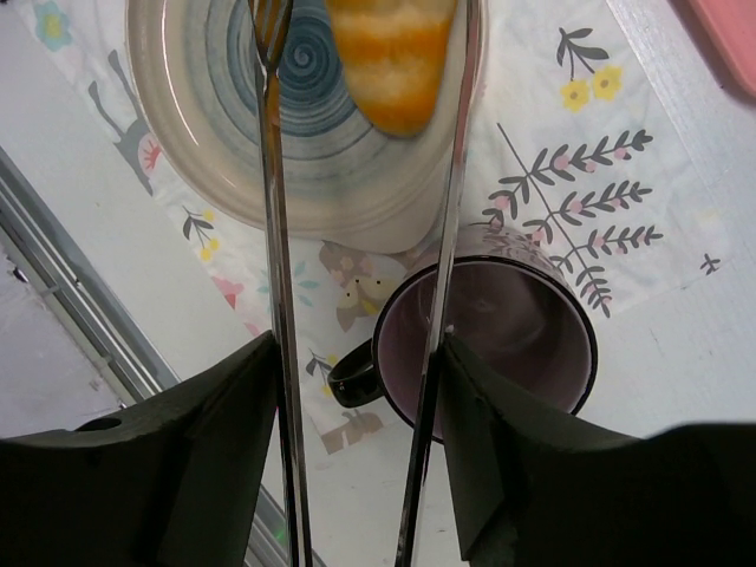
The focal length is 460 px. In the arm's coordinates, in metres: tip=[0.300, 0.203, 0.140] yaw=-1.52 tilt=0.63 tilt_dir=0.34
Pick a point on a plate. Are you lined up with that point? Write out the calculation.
Plate: pixel (201, 106)
Where the gripper would land if lowered vertically: (385, 300)
Error right in the image: about -0.120 m
Error up in the image: about 0.083 m
Image right, in the arm's axes = (cos(yaw), sin(yaw)) = (cos(-1.52), sin(-1.52)) = (0.051, -0.999)
Image up, in the arm's axes = (-sin(yaw), cos(yaw)) = (0.999, 0.051)
Move = error right * image right + error up * image up = -0.120 * (0.051, -0.999) + 0.083 * (0.999, 0.051) = (0.077, 0.124) m
Target = tip + move = (0.300, 0.203) + (0.077, 0.124) = (0.377, 0.327) m
Distance to move = sqrt(0.077^2 + 0.124^2) = 0.146 m
Lined up (within 0.02 m)? 0.146 >= 0.02, so no
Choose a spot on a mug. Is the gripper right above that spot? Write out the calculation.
Mug: pixel (508, 343)
Where the gripper would land if lowered vertically: (385, 300)
Error right in the image: about 0.056 m
Error up in the image: about -0.038 m
Image right, in the arm's axes = (cos(yaw), sin(yaw)) = (cos(-1.52), sin(-1.52)) = (0.051, -0.999)
Image up, in the arm's axes = (-sin(yaw), cos(yaw)) = (0.999, 0.051)
Move = error right * image right + error up * image up = 0.056 * (0.051, -0.999) + (-0.038) * (0.999, 0.051) = (-0.035, -0.058) m
Target = tip + move = (0.300, 0.203) + (-0.035, -0.058) = (0.265, 0.145) m
Distance to move = sqrt((-0.035)^2 + (-0.058)^2) = 0.068 m
Lined up (within 0.02 m)? 0.068 >= 0.02, so no
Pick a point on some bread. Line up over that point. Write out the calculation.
Bread: pixel (396, 53)
Where the gripper would land if lowered vertically: (385, 300)
Error right in the image: about -0.003 m
Error up in the image: about 0.099 m
Image right, in the arm's axes = (cos(yaw), sin(yaw)) = (cos(-1.52), sin(-1.52)) = (0.051, -0.999)
Image up, in the arm's axes = (-sin(yaw), cos(yaw)) = (0.999, 0.051)
Move = error right * image right + error up * image up = -0.003 * (0.051, -0.999) + 0.099 * (0.999, 0.051) = (0.099, 0.008) m
Target = tip + move = (0.300, 0.203) + (0.099, 0.008) = (0.399, 0.211) m
Distance to move = sqrt(0.099^2 + 0.008^2) = 0.099 m
Lined up already (within 0.02 m)? 0.099 >= 0.02, so no
